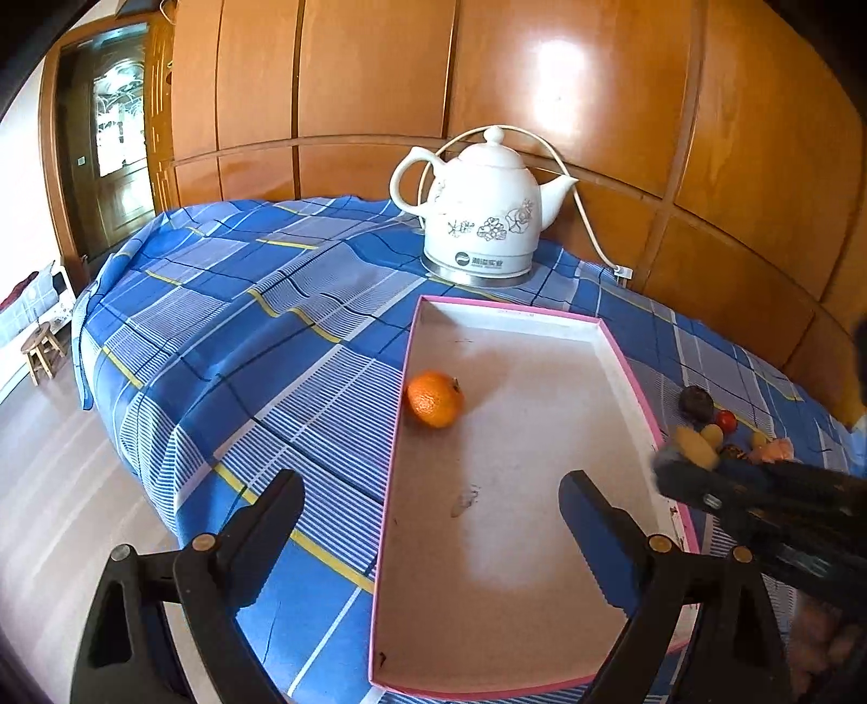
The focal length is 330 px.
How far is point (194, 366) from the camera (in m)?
0.248
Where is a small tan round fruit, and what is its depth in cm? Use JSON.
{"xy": [711, 434], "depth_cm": 23.0}
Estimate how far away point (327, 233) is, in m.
0.506
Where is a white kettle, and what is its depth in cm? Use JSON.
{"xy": [486, 211], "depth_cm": 33.5}
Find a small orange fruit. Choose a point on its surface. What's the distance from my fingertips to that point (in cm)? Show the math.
Where the fingertips would meet: at (430, 464), depth ≈ 13.1 cm
Small orange fruit: at (434, 397), depth ≈ 20.8 cm
Ahead = object depth - fingertip depth = 20.8 - 13.1 = 7.7 cm
Right of the fingertips ≈ 0.3 cm
Down from the fingertips ≈ -2.2 cm
Distance = sqrt(ahead^2 + right^2 + down^2) = sqrt(7.7^2 + 0.3^2 + (-2.2)^2) = 8.0 cm
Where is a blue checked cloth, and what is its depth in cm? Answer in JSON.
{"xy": [254, 370], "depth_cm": 24.1}
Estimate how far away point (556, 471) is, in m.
0.210
